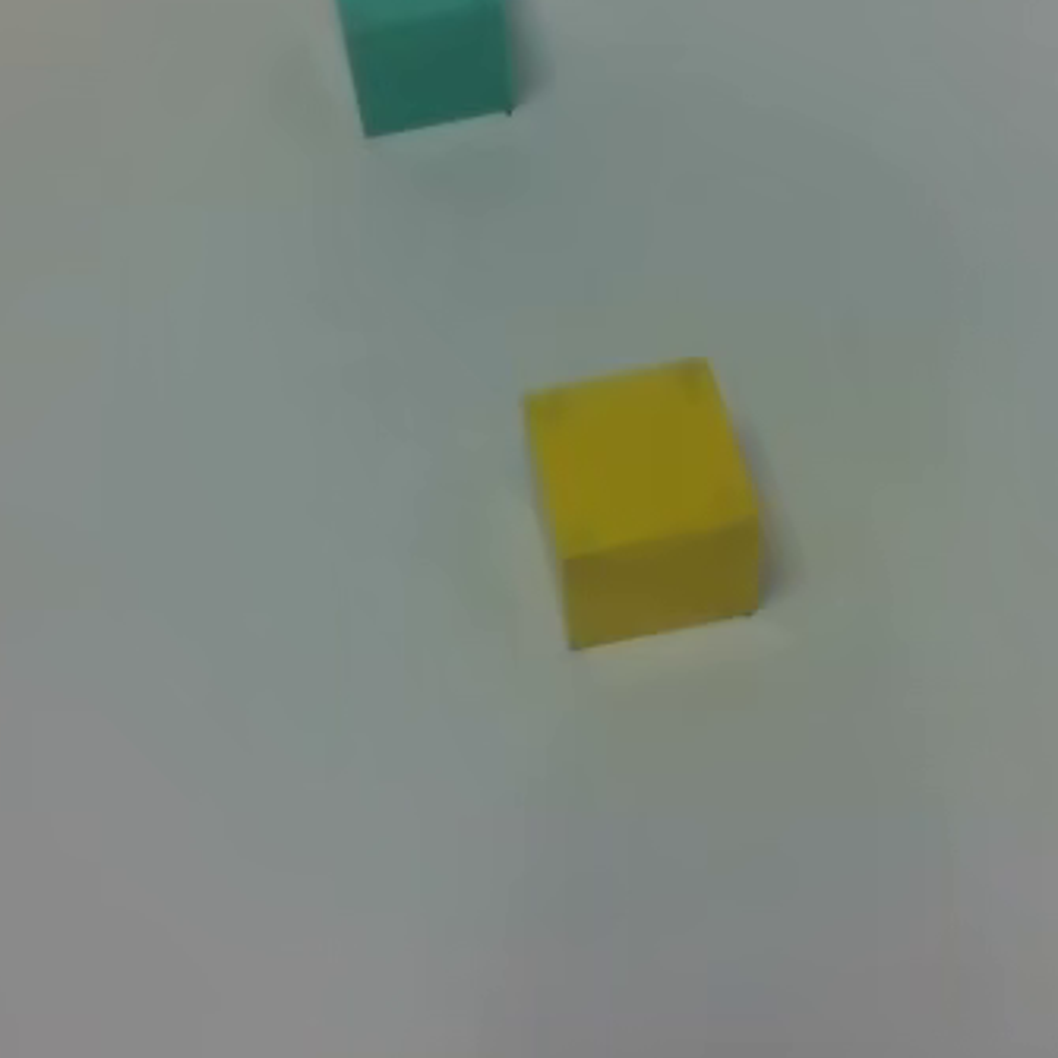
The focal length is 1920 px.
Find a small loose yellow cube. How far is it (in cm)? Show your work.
Position in the image: (639, 503)
Opposite edges: (625, 374), (674, 628)
Apparent size = √((674 − 625)² + (628 − 374)²) = 259 px
Actual size ≈ 5.3 cm
Depth = focal length × actual size ÷ apparent size = 1920 × 5.3 ÷ 259 = 39.3 cm
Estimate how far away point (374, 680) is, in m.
0.394
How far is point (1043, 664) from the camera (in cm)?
39.0
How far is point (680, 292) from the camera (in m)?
0.455
